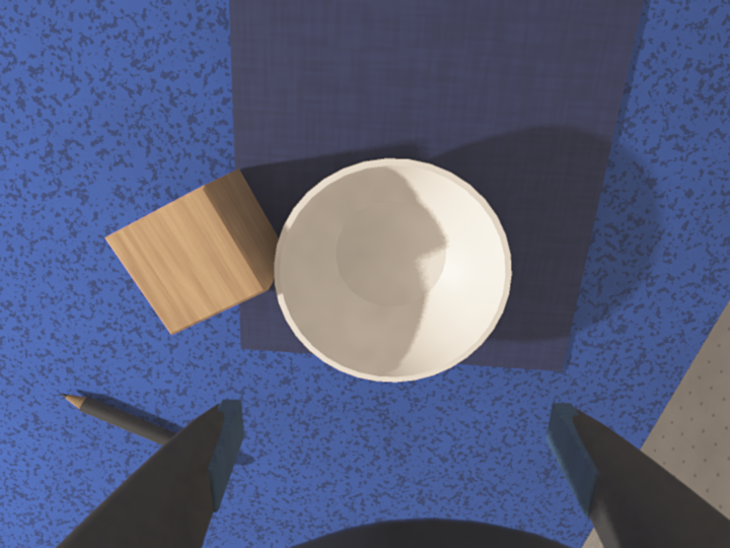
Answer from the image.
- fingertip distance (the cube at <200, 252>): 5.2 inches
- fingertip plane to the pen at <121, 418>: 5.8 inches
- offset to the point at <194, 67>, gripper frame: 3.9 inches left / 4.0 inches up / 6.2 inches forward
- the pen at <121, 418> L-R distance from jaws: 6.7 inches left
